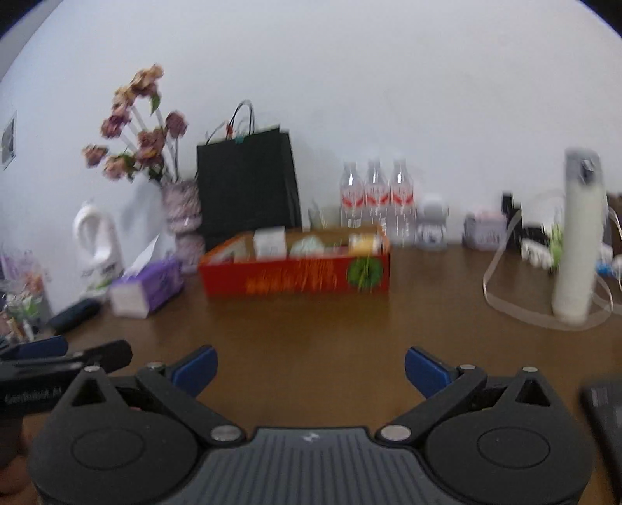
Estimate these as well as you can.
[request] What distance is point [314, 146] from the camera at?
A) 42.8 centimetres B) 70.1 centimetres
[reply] B
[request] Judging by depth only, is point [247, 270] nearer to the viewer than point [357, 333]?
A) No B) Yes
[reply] A
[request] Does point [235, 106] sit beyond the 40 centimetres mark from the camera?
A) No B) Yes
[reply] B
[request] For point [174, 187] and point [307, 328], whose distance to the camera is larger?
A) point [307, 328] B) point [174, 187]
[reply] B
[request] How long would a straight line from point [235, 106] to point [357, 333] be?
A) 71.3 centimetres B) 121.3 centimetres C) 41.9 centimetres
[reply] A
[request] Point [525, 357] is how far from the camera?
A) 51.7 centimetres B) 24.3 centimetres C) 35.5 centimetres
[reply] B
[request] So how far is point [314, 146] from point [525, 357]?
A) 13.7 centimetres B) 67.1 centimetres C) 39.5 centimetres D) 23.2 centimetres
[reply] B
